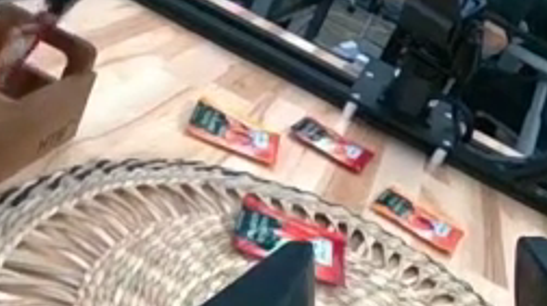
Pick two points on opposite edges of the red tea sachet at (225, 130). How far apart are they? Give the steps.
Real size ≈ 7.5 cm
Edges: (191, 114), (276, 154)
Apparent size = sqrt((276 - 191)^2 + (154 - 114)^2) = 94 px
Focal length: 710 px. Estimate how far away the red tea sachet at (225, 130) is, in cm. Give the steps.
Distance = focal length * real size / apparent size = 710 * 7.5 / 94 = 56.6 cm
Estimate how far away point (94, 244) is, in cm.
37.2
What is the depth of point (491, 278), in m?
0.56
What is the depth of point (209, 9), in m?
0.79
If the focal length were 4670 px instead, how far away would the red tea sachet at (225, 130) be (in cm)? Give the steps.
Distance = focal length * real size / apparent size = 4670 * 7.5 / 94 = 372.6 cm
